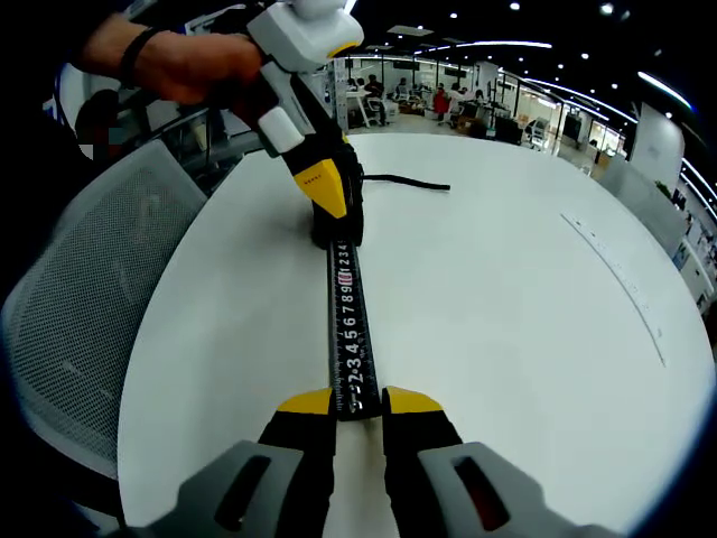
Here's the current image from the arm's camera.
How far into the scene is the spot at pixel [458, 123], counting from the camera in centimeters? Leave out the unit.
365.2

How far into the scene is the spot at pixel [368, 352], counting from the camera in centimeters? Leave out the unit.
13.2

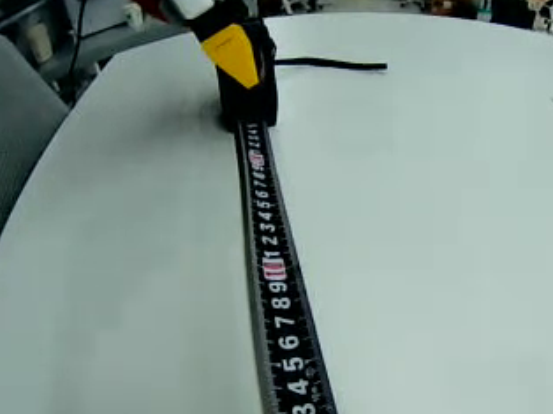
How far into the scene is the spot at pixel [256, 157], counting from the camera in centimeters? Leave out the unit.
24.9

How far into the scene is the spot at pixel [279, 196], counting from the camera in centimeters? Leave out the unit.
21.7

